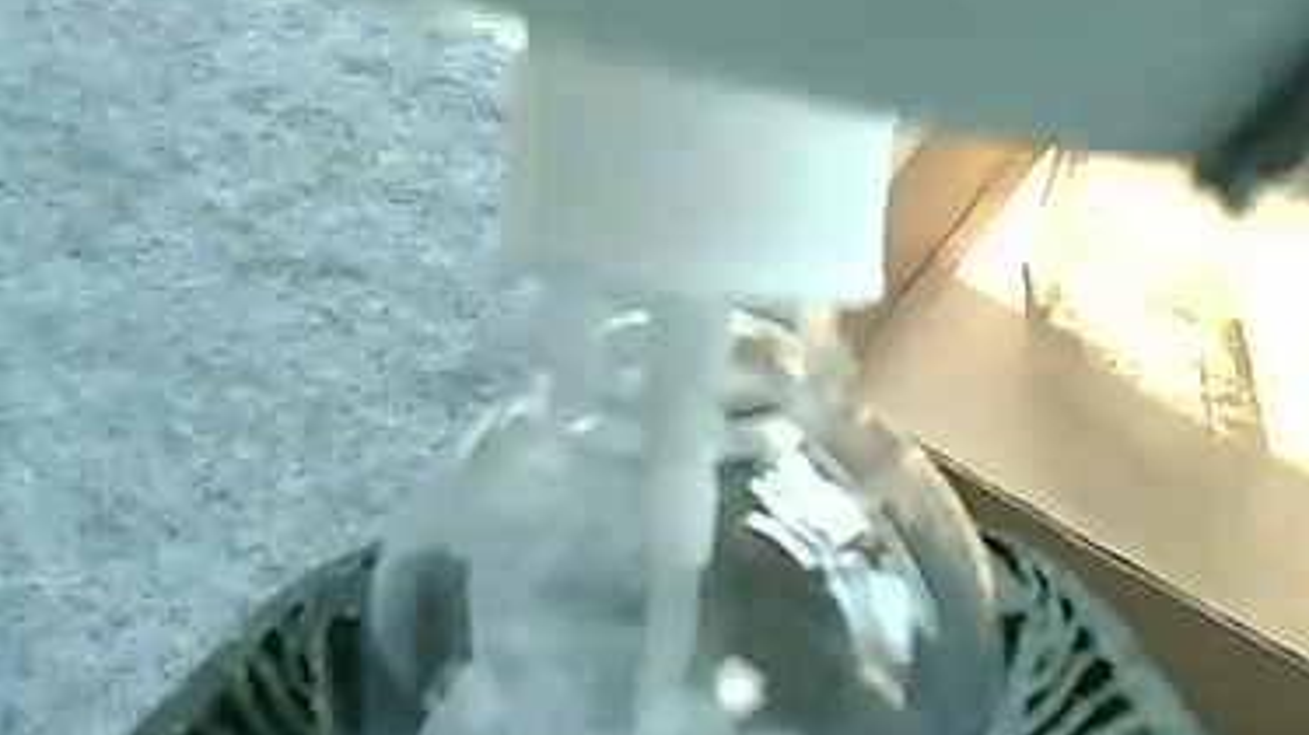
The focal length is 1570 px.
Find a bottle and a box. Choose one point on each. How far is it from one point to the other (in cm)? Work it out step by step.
Bottle: pixel (684, 638), depth ≈ 9.5 cm
Box: pixel (1230, 551), depth ≈ 25.7 cm
Gap across the image ≈ 8.7 cm
Depth gap = 25.7 - 9.5 = 16.2 cm
Straight-line distance = √(gap across the image² + depth gap²) = √(8.7² + 16.2²) = 18.4 cm
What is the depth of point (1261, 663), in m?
0.204
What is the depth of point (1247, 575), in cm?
25.4
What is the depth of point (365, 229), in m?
0.291
